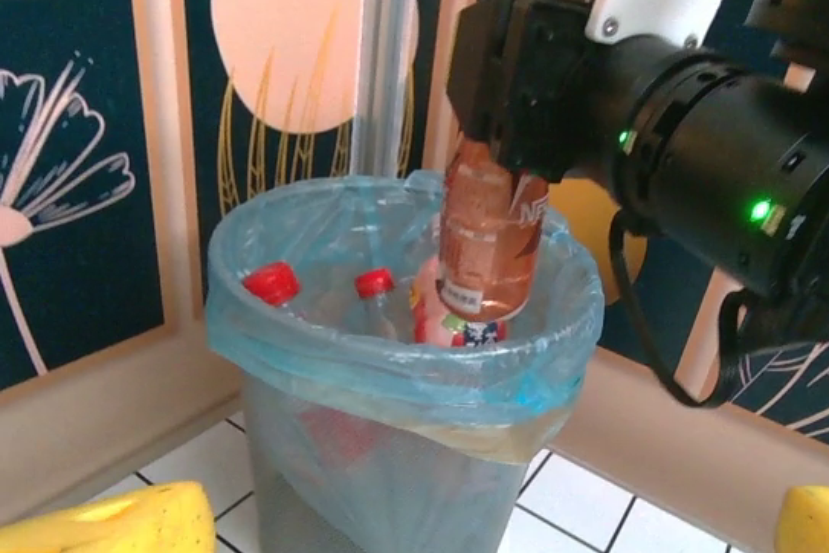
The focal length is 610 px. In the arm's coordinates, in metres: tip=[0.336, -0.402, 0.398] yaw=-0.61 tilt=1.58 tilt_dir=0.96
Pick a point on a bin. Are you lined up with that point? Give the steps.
Bin: at (394, 449)
Where the gripper would land if lowered straight down: below the image
Gap right in the image: about -0.029 m
Gap up in the image: about 0.205 m
Image right, in the arm's axes = (cos(yaw), sin(yaw)) = (cos(-0.61), sin(-0.61)) = (0.820, -0.573)
Image up, in the arm's axes = (-sin(yaw), cos(yaw)) = (0.573, 0.820)
Move = gap right * image right + gap up * image up = -0.029 * (0.820, -0.573) + 0.205 * (0.573, 0.820) = (0.094, 0.185) m
New position = tip + move = (0.336, -0.402) + (0.094, 0.185) = (0.430, -0.217) m
Distance to move = sqrt(0.094^2 + 0.185^2) = 0.208 m
Lined up (within 0.02 m)? 0.208 >= 0.02, so no
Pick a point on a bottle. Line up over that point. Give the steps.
Bottle: at (493, 210)
Where the gripper would land if lowered straight down: below the image
Gap right in the image: about 0.005 m
Gap up in the image: about 0.208 m
Image right, in the arm's axes = (cos(yaw), sin(yaw)) = (cos(-0.61), sin(-0.61)) = (0.820, -0.573)
Image up, in the arm's axes = (-sin(yaw), cos(yaw)) = (0.573, 0.820)
Move = gap right * image right + gap up * image up = 0.005 * (0.820, -0.573) + 0.208 * (0.573, 0.820) = (0.123, 0.168) m
New position = tip + move = (0.336, -0.402) + (0.123, 0.168) = (0.459, -0.234) m
Distance to move = sqrt(0.123^2 + 0.168^2) = 0.208 m
Lined up before the move (within 0.02 m)? 0.208 >= 0.02, so no
